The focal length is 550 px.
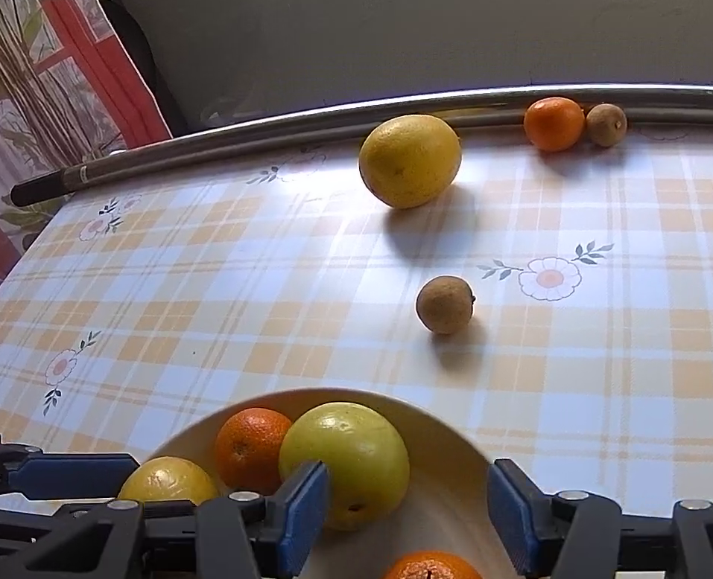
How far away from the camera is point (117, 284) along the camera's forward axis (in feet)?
1.31

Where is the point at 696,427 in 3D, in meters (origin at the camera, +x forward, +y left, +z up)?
(0.186, -0.134, -0.053)

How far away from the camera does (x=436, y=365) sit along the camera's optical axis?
0.829 ft

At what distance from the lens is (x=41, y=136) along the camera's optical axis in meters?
0.81

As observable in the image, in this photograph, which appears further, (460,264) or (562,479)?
(460,264)

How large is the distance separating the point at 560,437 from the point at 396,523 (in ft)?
0.24

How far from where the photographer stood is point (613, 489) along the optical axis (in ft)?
0.60

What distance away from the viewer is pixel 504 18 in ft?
4.01

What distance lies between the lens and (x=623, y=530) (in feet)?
0.26

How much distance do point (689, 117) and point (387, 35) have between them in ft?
3.92

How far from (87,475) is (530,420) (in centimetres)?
18.6

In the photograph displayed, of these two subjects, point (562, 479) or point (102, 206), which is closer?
point (562, 479)

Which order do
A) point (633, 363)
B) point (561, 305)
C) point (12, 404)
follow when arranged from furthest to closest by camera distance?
point (12, 404)
point (561, 305)
point (633, 363)

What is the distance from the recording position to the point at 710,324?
215 millimetres

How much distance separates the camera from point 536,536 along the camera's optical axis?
0.282ft

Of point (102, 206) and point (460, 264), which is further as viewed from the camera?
point (102, 206)

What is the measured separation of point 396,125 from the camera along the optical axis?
313 millimetres

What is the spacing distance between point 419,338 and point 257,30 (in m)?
1.44

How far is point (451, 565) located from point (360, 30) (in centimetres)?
143.7

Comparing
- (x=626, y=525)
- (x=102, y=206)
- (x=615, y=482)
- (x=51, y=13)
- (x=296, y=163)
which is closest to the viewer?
(x=626, y=525)

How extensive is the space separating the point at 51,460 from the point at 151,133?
925mm

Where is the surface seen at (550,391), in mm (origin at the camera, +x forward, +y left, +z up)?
(222, -82, -43)

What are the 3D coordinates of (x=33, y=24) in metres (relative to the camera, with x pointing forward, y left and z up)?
(0.746, 0.549, 0.455)
